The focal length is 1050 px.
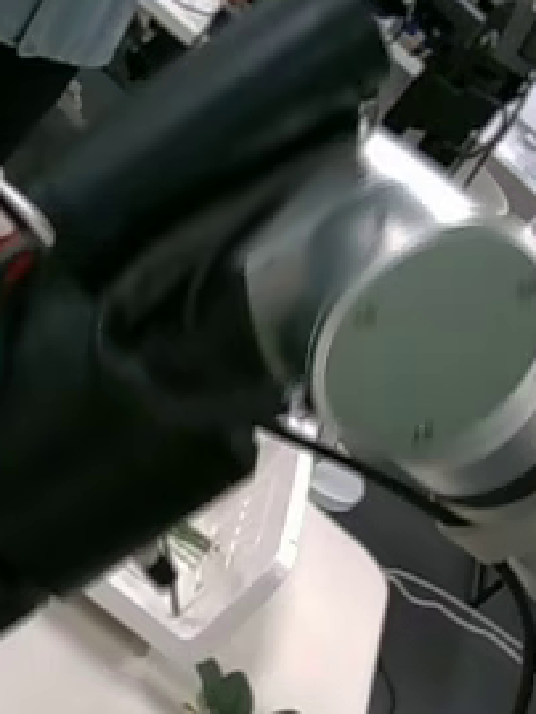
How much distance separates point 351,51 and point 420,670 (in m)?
2.624

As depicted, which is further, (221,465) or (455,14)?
(455,14)

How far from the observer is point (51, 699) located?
0.628 metres

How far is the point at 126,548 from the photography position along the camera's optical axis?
0.892ft

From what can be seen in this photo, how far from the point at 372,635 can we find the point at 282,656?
6.41 inches

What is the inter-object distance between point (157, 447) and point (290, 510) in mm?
525

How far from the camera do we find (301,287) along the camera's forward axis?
0.240 meters

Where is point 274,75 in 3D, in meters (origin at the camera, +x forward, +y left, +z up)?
(0.247, -0.001, 0.063)

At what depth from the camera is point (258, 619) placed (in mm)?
866

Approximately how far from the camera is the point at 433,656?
2787mm

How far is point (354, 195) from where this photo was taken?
0.243 meters

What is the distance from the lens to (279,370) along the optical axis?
0.812 feet

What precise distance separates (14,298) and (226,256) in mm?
58

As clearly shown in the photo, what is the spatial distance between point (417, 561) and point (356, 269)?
10.064 feet

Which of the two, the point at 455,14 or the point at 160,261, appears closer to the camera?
the point at 160,261

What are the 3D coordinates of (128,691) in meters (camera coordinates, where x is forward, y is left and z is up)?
(0.685, 0.094, -0.228)

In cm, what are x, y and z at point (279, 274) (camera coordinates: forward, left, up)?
(24.1, -0.2, 1.8)

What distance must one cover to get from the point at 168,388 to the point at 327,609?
2.461ft

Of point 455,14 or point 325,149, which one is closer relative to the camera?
point 325,149

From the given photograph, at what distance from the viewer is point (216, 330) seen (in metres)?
0.244

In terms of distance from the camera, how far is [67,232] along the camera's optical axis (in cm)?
25.5
